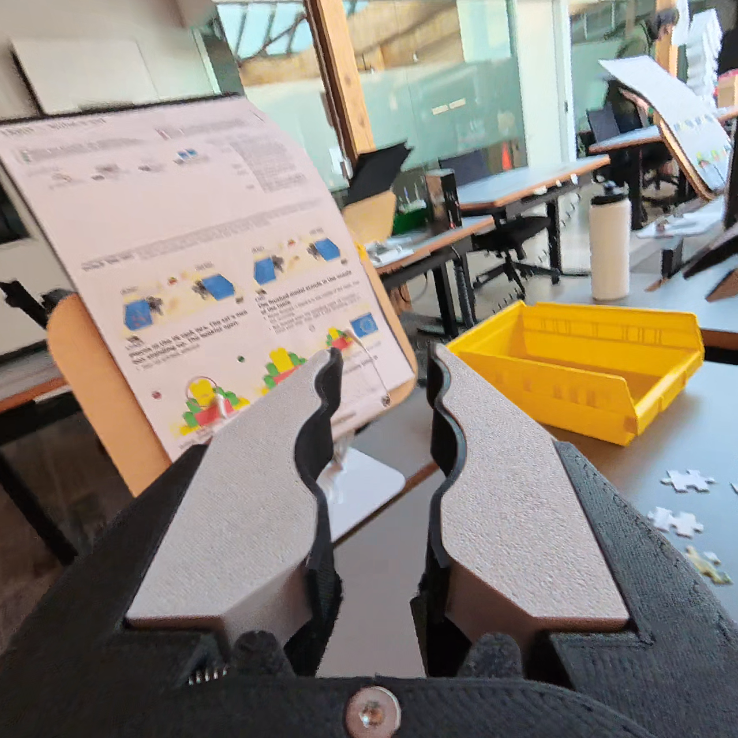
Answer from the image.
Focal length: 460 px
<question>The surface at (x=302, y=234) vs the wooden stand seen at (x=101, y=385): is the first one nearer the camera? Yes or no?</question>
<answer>No.</answer>
